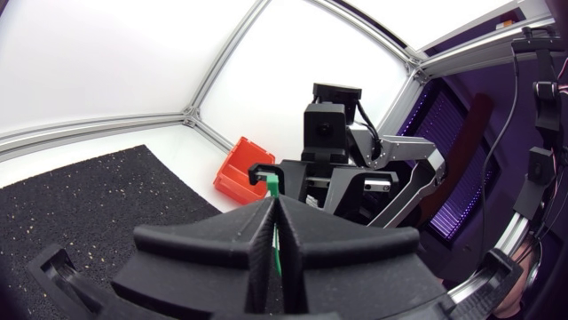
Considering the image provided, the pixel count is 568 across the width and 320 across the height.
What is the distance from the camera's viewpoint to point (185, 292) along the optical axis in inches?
1.09

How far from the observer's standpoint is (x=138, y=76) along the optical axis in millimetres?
460

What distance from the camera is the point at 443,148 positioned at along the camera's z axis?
2.057 m

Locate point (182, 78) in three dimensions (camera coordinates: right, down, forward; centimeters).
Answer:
(-35.0, -24.8, 66.9)

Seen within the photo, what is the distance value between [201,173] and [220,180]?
0.086 m

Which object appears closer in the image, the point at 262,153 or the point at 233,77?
the point at 262,153

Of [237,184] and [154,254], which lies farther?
[237,184]

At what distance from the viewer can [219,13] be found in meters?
0.590

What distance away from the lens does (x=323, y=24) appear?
70.4 cm

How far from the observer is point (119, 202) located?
28.4 centimetres

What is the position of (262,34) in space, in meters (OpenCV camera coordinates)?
(-0.056, -0.463, 0.752)

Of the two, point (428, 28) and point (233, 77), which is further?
point (233, 77)

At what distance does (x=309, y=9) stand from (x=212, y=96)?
565 mm

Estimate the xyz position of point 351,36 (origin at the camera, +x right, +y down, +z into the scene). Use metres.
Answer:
(0.310, -0.439, 0.694)

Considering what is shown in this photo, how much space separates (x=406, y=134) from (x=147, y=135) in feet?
8.551

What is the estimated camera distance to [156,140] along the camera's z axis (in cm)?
57.1

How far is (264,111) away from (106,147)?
0.589 meters

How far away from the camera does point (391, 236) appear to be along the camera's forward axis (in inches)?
1.48

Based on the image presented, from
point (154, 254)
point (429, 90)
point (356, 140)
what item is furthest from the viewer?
point (429, 90)

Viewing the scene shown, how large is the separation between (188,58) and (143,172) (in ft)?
1.437

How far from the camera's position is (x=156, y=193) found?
0.378 m

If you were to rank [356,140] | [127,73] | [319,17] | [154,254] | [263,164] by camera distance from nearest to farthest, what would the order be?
[154,254] → [263,164] → [356,140] → [127,73] → [319,17]

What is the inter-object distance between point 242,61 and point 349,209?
0.758 m
